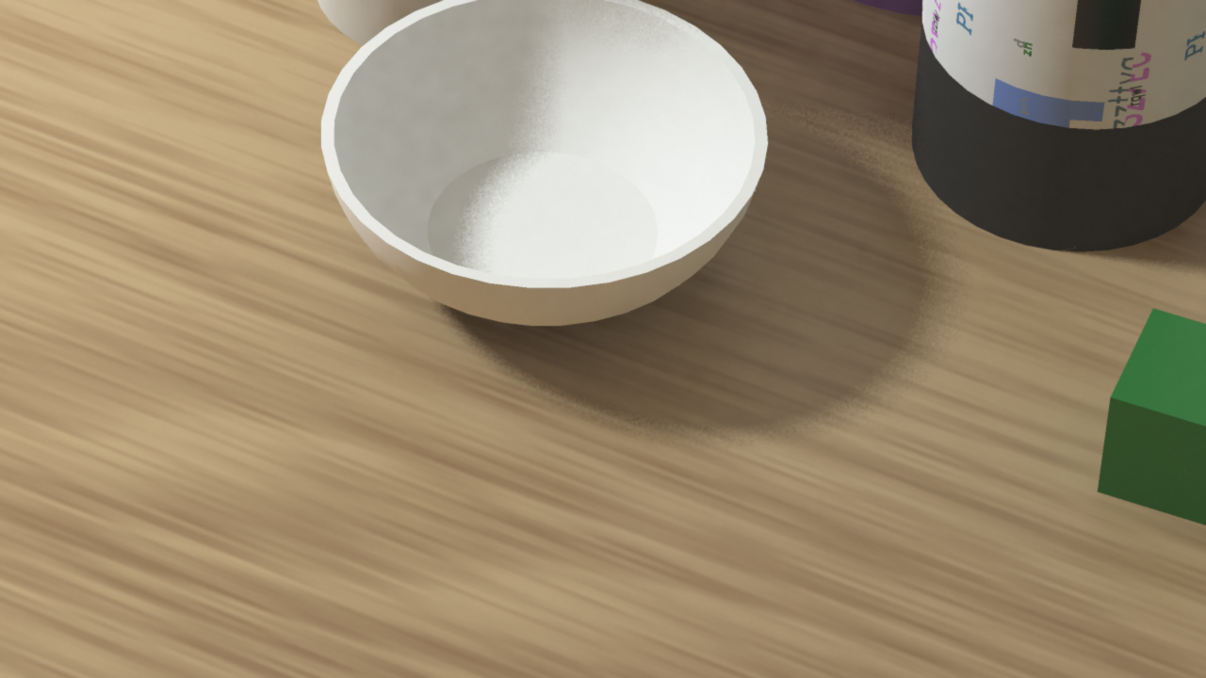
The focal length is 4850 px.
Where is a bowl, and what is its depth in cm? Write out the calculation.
Position in the image: (544, 153)
Endpoints: (325, 162), (763, 162)
Size in pixels = 763 − 325 = 438 px
Physical size ≈ 10.2 cm
Distance = focal length × physical size ÷ size in pixels = 4850 × 10.2 ÷ 438 = 112.9 cm
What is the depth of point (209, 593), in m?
1.079
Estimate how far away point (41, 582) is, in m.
1.081
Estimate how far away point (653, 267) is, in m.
1.104
